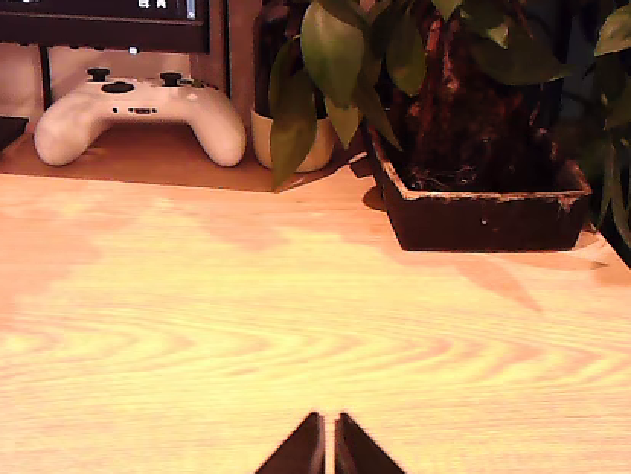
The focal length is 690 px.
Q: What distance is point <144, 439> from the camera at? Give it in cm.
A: 29.7 centimetres
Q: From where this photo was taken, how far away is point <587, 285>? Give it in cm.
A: 42.4 centimetres
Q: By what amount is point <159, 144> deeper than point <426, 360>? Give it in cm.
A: 24.4 centimetres
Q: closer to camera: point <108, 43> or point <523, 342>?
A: Point <523, 342>
